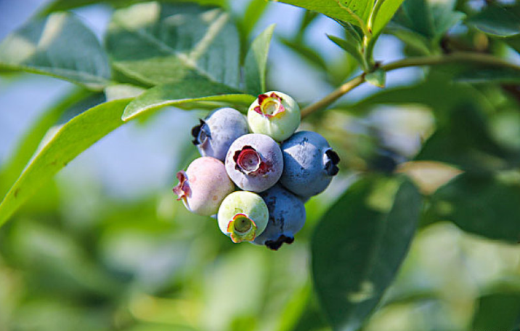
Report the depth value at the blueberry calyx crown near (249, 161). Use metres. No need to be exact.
0.17 metres.
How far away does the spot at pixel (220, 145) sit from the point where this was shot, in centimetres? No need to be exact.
18 centimetres.
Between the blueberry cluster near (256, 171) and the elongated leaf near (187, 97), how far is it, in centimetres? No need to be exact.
3 centimetres.
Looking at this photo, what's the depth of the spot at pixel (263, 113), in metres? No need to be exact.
0.17 metres.
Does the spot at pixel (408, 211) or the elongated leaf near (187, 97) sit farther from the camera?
The spot at pixel (408, 211).
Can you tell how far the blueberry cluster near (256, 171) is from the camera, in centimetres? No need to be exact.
17 centimetres.
